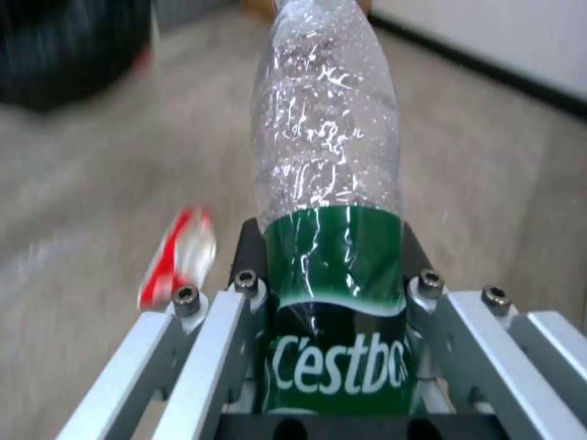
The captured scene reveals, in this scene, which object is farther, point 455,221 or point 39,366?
point 455,221

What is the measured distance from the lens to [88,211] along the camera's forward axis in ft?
1.915

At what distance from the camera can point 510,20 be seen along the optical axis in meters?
0.910

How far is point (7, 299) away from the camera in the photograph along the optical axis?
1.556 feet

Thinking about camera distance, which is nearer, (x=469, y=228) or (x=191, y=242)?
(x=191, y=242)

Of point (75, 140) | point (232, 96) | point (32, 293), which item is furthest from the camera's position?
point (232, 96)

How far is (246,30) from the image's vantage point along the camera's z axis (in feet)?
3.603

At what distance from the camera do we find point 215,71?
3.016 feet

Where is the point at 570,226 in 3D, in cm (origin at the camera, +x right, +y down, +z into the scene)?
(61.3, 0.9, 65.6)

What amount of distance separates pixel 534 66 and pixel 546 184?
36.4 cm

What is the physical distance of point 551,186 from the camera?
728mm

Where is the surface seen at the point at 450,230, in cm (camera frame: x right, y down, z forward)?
(32.9, 1.5, 62.5)

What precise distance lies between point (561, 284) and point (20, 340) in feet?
3.051

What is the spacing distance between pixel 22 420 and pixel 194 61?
80.2 centimetres

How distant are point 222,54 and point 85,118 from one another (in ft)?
1.420

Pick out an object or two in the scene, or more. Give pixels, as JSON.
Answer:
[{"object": "bottle", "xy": [330, 184]}]

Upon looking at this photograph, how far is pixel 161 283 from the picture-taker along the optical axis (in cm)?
47.4

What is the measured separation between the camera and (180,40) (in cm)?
101.7
